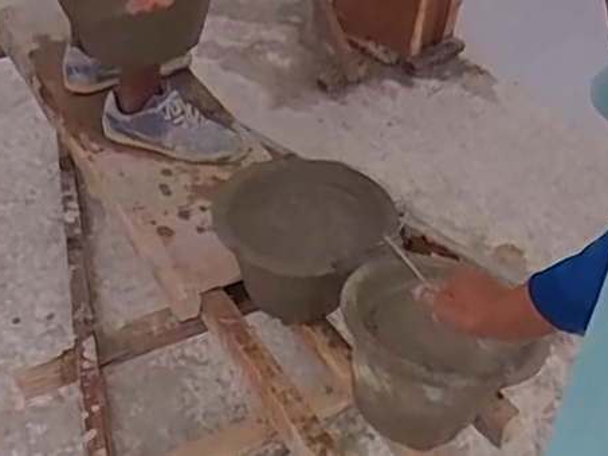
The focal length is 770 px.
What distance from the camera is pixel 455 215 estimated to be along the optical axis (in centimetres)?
211.4

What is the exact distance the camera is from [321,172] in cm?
115.8

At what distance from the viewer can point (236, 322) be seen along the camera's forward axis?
1.143 meters

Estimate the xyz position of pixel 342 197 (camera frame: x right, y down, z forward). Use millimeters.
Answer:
(57, -44, 1126)

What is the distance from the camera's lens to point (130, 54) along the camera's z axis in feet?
3.423

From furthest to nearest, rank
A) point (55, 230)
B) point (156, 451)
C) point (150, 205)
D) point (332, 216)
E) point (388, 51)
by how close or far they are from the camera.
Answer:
point (388, 51)
point (55, 230)
point (156, 451)
point (150, 205)
point (332, 216)

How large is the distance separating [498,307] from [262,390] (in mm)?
453

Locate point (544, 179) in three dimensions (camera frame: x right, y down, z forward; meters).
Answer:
(0.701, -0.143, 2.251)

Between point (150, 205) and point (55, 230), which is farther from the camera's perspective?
point (55, 230)

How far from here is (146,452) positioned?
5.024ft

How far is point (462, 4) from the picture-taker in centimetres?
258.5

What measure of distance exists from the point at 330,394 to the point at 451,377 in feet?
2.483

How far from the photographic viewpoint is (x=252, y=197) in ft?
3.639

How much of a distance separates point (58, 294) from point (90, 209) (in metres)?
0.280

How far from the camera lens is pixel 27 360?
1.681m

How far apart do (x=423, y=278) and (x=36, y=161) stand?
4.729ft

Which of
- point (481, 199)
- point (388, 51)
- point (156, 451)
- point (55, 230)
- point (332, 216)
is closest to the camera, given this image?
point (332, 216)

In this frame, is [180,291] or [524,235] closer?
[180,291]

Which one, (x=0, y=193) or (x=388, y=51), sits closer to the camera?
(x=0, y=193)

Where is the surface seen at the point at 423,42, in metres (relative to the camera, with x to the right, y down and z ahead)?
(0.404, -0.628, 2.606)

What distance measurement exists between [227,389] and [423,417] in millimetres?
795

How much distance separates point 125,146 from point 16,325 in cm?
57.0

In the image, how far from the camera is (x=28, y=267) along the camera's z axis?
1.867 m
